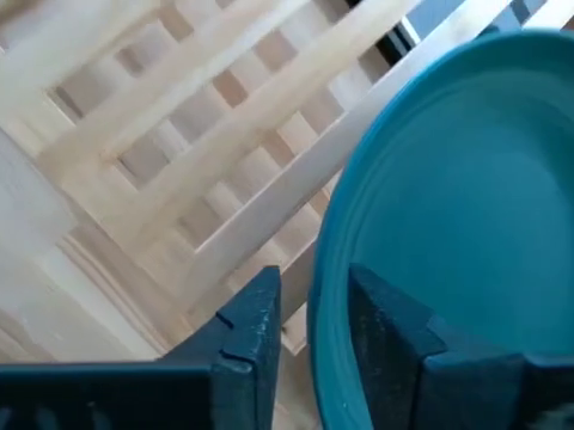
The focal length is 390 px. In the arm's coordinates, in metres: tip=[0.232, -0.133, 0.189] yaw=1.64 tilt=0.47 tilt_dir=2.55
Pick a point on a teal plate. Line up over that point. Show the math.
Teal plate: pixel (492, 209)
Where the gripper would land: (302, 276)
Error right in the image: about 0.096 m
Error up in the image: about 0.022 m
Image right, in the arm's axes = (cos(yaw), sin(yaw)) = (cos(1.64), sin(1.64)) = (-0.069, 0.998)
Image up, in the arm's axes = (-sin(yaw), cos(yaw)) = (-0.998, -0.069)
Move = error right * image right + error up * image up = 0.096 * (-0.069, 0.998) + 0.022 * (-0.998, -0.069) = (-0.029, 0.094) m
New position = tip + move = (0.232, -0.133) + (-0.029, 0.094) = (0.203, -0.039) m
Length of the move = sqrt((-0.029)^2 + 0.094^2) = 0.098 m
Lined up before moving (within 0.02 m)? 0.098 >= 0.02, so no
